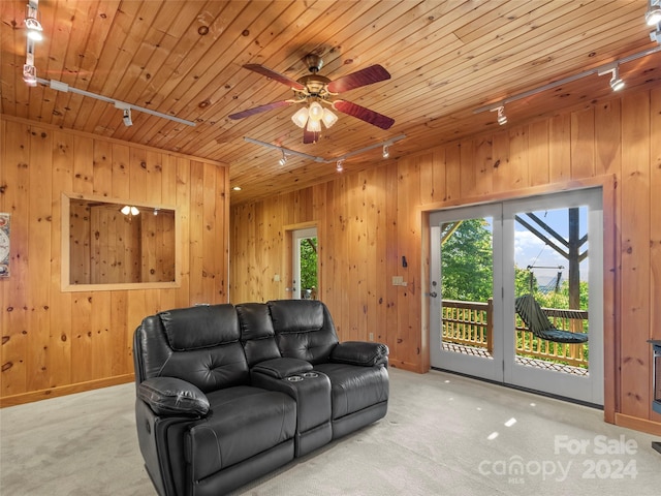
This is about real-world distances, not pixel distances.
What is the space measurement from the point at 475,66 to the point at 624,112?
1.47 metres

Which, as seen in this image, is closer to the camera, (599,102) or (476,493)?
(476,493)

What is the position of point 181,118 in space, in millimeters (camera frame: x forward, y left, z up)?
(3502, 1456, 1265)

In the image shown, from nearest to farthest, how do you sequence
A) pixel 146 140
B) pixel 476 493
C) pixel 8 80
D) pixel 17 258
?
pixel 476 493, pixel 8 80, pixel 17 258, pixel 146 140

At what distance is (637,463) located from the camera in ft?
7.75

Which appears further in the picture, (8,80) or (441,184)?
(441,184)

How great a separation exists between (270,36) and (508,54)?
162 centimetres

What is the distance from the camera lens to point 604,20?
212 centimetres

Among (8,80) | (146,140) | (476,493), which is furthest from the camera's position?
(146,140)

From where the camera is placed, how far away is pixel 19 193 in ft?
11.5

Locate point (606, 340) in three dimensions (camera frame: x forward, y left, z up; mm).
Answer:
(3053, -2350, -786)

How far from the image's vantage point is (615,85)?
2.47 m

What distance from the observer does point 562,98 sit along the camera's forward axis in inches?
122

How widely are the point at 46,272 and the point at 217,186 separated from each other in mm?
2158

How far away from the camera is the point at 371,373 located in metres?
2.86

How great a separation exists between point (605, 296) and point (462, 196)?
5.48 ft

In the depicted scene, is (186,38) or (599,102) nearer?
(186,38)

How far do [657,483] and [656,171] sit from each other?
87.5 inches

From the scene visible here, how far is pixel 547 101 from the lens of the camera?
3152 mm

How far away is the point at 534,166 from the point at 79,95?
13.8 feet

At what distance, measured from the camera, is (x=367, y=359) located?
2.97m

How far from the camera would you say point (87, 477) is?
2.21 metres

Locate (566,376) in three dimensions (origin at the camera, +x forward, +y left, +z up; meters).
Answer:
(3.42, -2.25, -1.23)
